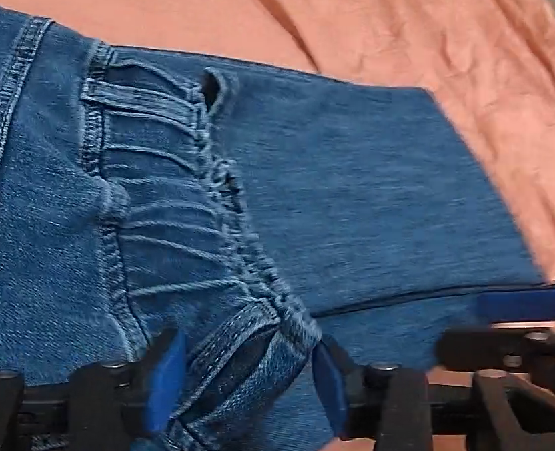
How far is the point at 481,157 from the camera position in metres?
0.43

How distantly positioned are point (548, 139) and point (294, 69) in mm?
356

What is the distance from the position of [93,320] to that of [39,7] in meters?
0.27

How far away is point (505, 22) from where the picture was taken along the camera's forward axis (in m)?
0.71

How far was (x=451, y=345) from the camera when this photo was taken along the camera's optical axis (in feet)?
0.71

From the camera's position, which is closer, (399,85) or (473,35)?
(399,85)

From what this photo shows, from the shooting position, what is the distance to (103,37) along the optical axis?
31.1 centimetres

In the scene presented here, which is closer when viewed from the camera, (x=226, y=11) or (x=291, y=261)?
(x=291, y=261)

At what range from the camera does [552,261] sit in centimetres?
39.7

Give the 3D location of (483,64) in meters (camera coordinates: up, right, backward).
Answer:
(0.209, 0.269, -0.584)

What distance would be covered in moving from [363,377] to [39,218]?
116mm

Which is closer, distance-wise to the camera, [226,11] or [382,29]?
[226,11]

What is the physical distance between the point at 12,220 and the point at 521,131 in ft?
1.75

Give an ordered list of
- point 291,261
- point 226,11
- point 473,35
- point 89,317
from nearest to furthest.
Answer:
point 89,317 → point 291,261 → point 226,11 → point 473,35

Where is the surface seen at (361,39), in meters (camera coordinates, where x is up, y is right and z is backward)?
(0.189, 0.087, -0.477)

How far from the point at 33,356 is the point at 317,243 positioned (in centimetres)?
17.2

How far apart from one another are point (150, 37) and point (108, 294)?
24.0cm

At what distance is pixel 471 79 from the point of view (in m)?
0.54

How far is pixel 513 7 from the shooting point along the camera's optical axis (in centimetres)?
73.7

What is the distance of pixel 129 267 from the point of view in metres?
0.17

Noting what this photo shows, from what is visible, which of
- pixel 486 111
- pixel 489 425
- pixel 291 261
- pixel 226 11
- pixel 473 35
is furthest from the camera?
pixel 473 35

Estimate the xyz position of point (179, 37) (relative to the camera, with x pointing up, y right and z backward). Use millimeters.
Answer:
(142, -73, -349)

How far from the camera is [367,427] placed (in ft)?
0.33
